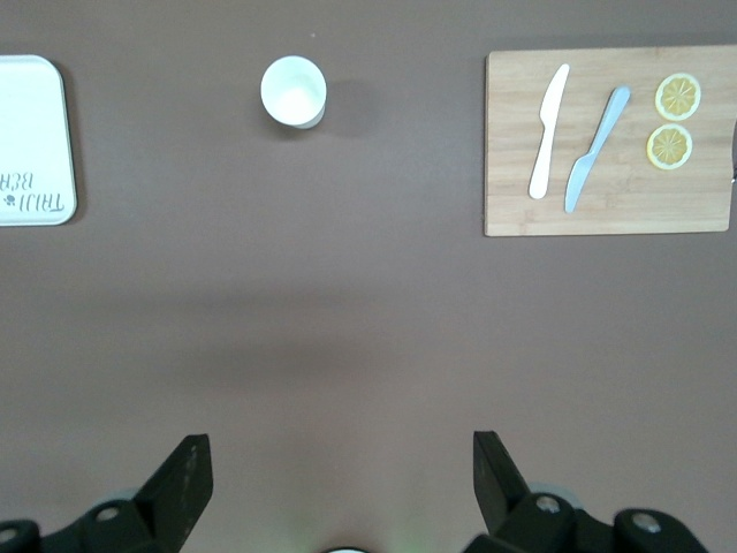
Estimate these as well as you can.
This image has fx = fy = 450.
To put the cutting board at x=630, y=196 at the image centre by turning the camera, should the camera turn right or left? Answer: right
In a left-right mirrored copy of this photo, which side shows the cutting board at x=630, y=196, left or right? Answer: left
